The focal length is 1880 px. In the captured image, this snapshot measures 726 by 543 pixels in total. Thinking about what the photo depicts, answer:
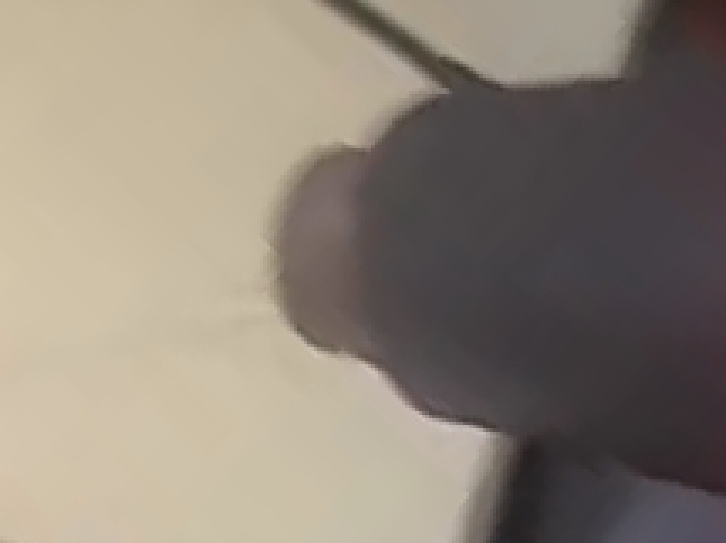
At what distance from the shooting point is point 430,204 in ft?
0.93

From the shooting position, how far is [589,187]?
11.04 inches

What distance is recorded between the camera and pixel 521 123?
0.29 m

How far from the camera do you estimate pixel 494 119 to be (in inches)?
11.31

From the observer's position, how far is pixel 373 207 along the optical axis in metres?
0.28

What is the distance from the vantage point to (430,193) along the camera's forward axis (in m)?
0.28

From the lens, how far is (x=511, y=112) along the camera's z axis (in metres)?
0.29

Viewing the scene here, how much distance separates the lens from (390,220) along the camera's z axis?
0.28 m

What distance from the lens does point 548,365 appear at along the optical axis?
0.27m
